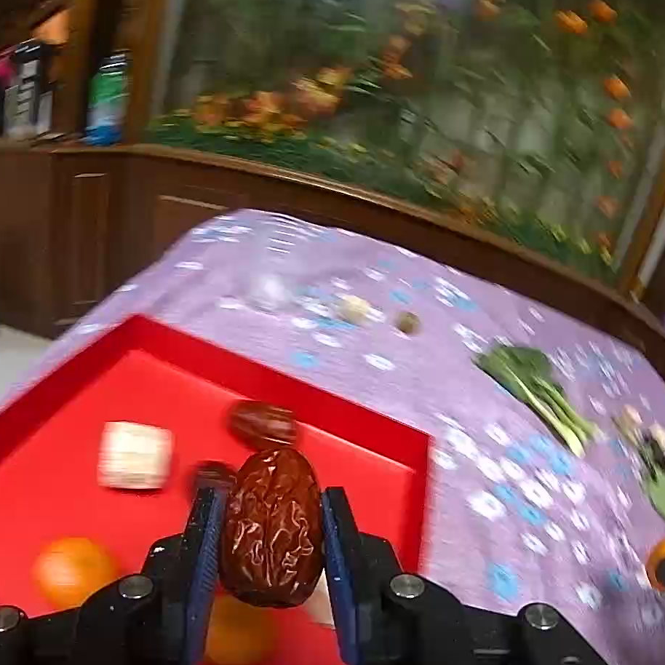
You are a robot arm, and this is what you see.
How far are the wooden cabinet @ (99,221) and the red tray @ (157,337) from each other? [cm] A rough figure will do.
128 cm.
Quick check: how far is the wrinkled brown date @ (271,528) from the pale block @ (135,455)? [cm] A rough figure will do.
13 cm.
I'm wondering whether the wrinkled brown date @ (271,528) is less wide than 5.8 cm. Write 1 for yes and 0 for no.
1
